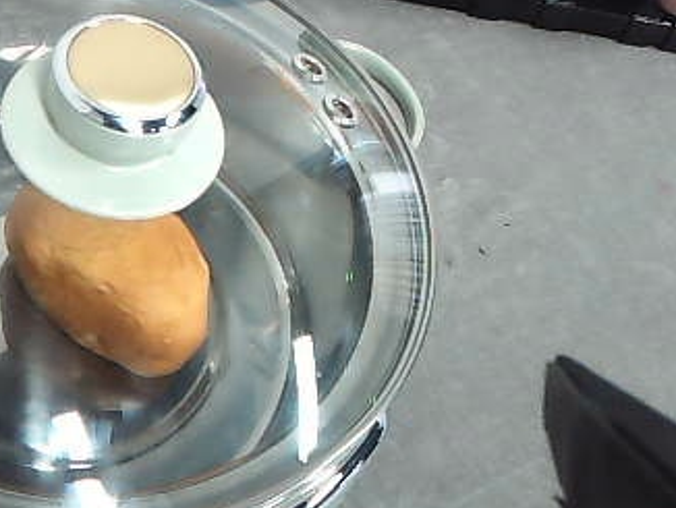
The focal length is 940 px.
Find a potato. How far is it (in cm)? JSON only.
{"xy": [125, 285], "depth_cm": 34.5}
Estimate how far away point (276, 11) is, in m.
0.40
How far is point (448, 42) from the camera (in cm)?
65.0
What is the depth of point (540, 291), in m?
0.54
